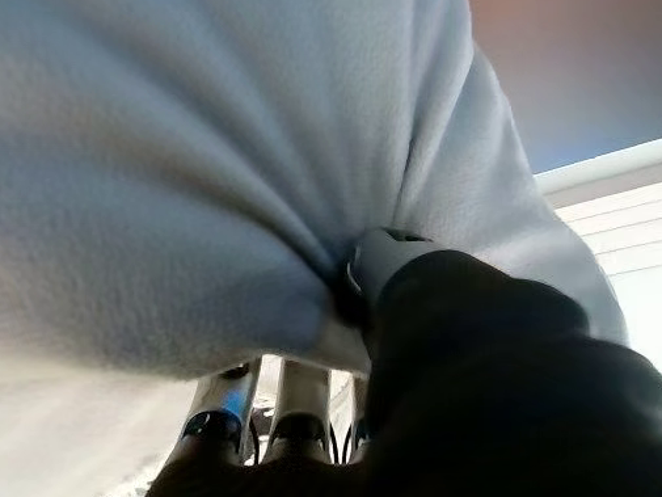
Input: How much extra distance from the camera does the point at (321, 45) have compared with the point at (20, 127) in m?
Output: 0.026 m
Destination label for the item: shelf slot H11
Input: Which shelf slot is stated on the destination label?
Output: The destination label states shelf slot H11.
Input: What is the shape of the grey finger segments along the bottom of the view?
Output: Roughly cylindrical.
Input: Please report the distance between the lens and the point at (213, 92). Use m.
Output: 0.103 m
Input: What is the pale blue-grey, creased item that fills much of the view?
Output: It is a piece of soft fabric.
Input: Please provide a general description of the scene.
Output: A robotic hand with black and grey fingers is holding a pale blue-grey piece of soft material, which is gathered into creases where it is pinched. A white surface with horizontal lines is visible at the right, and the area at the lower left is brightly lit.
